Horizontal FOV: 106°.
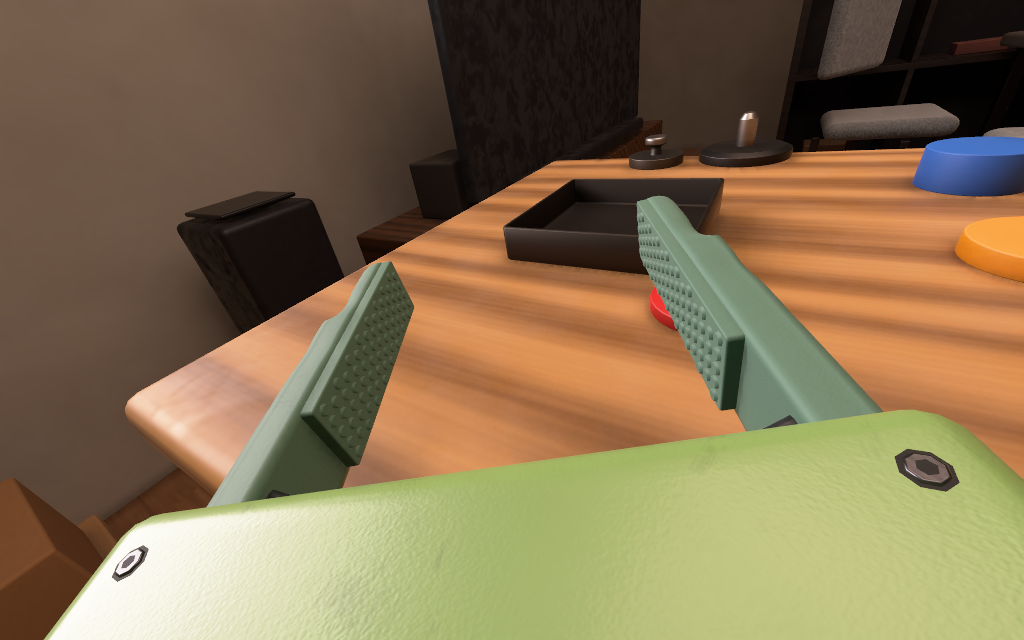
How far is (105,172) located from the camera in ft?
3.365

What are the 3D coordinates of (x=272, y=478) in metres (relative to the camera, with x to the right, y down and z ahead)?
(-0.048, 0.031, 0.078)

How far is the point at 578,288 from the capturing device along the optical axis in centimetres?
26.3

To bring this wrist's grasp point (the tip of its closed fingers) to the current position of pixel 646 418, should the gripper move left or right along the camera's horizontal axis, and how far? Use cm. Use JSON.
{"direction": "right", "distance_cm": 5.5}

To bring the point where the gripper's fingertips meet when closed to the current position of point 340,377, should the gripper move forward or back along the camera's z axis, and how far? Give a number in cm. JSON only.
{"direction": "back", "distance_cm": 4.4}

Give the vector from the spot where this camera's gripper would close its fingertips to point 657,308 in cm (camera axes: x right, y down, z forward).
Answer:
(7.9, 1.8, 7.2)

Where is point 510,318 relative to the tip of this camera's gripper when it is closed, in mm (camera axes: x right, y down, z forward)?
(-2, 23, 99)

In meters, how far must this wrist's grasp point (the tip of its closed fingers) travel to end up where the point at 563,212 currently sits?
0.263

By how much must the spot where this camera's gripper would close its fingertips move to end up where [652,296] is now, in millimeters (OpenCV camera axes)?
(80, 10, 82)

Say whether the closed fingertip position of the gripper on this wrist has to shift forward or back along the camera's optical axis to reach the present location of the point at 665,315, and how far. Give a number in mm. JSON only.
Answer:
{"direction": "forward", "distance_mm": 66}

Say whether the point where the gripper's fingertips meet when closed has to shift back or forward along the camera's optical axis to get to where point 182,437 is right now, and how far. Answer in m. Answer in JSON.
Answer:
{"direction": "forward", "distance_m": 0.050}

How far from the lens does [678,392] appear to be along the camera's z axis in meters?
0.172

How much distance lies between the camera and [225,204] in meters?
1.036

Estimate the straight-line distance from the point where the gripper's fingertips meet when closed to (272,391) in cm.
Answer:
16.2

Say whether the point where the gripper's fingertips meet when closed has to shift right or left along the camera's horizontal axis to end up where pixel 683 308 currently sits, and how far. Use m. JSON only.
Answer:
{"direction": "right", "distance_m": 0.042}

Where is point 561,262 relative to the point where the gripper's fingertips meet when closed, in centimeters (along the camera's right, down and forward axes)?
(3.6, -1.9, 15.0)

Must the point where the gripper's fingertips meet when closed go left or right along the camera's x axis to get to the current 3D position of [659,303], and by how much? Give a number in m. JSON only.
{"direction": "right", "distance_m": 0.081}

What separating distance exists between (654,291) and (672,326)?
3.0 cm
